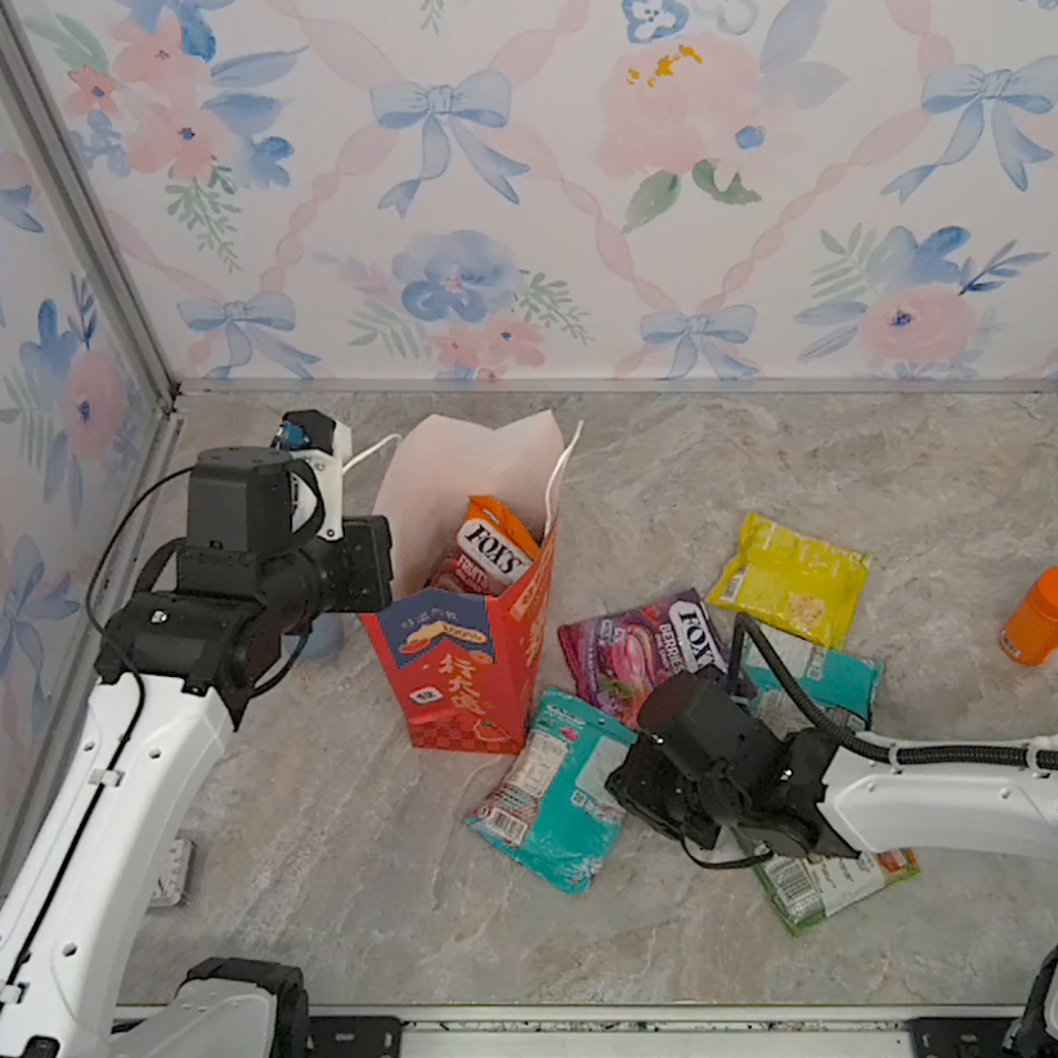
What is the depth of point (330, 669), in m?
0.978
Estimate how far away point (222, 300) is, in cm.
116.3
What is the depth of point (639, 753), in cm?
79.0
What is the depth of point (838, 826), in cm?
62.4
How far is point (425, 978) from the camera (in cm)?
80.0
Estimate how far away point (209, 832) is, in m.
0.874
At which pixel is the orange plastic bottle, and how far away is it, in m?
(1056, 601), 0.915 m
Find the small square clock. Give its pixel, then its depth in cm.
(169, 890), 81.5 cm
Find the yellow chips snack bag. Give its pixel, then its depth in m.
(779, 578), 1.009 m
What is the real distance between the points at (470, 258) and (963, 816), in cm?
81.1
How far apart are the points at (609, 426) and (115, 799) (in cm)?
81.9
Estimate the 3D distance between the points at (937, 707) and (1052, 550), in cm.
25.8
